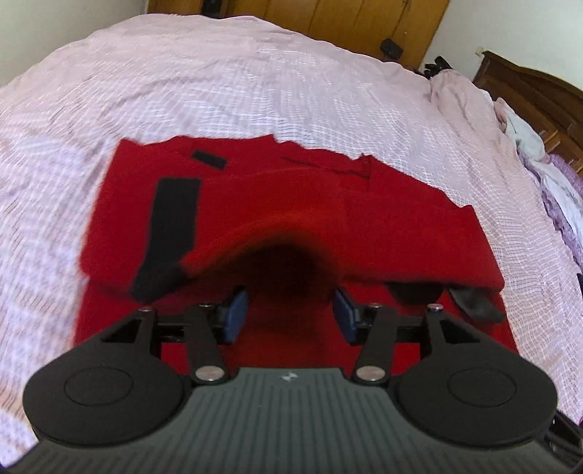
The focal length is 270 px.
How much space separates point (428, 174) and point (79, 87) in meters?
0.648

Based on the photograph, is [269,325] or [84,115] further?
[84,115]

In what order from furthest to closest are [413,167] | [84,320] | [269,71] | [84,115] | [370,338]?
[269,71]
[413,167]
[84,115]
[84,320]
[370,338]

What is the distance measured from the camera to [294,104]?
1.501 ft

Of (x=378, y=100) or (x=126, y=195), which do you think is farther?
(x=378, y=100)

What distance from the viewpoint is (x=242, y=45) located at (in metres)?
0.673

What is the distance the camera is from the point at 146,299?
0.147 m

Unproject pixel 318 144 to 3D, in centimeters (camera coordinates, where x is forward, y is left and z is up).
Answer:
(38.1, -4.0, 12.3)

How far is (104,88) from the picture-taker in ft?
1.109

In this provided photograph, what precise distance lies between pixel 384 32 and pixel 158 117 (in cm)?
260.7

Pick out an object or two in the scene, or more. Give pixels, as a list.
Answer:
- sleeve [276, 204]

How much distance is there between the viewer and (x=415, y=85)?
1.025 meters

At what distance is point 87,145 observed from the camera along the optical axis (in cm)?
24.3

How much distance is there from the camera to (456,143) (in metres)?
0.578

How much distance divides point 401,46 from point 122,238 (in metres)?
2.849

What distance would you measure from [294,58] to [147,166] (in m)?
0.648

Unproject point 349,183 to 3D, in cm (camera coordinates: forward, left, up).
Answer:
(34.0, -7.5, 6.0)

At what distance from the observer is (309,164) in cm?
33.8
